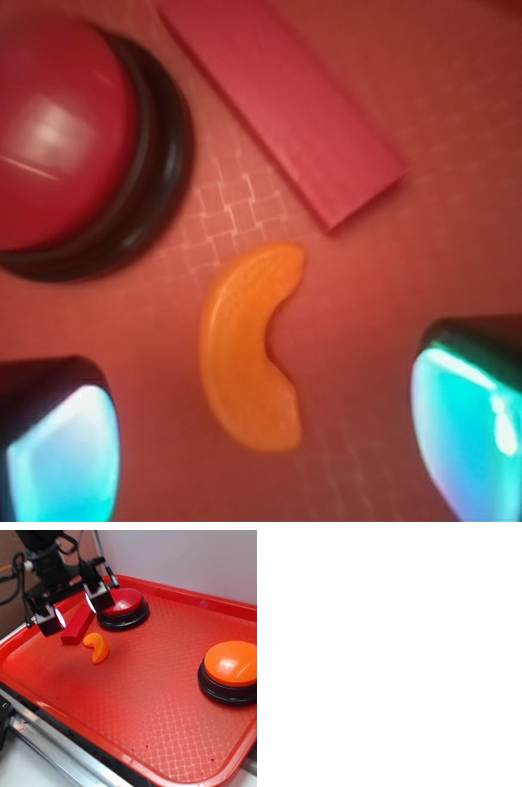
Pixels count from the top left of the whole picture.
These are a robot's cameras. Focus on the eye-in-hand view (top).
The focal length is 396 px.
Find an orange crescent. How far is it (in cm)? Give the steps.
Location: (247, 348)
Endpoints: (248, 447), (253, 248)
Size in the image = √((253 − 248)² + (447 − 248)²) = 199 px
Actual size ≈ 5.8 cm
Distance from the camera = focal length × actual size / size in the image = 396 × 5.8 / 199 = 11.5 cm
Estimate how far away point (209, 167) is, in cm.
13.1
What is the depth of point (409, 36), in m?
0.128
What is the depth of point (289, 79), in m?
0.117
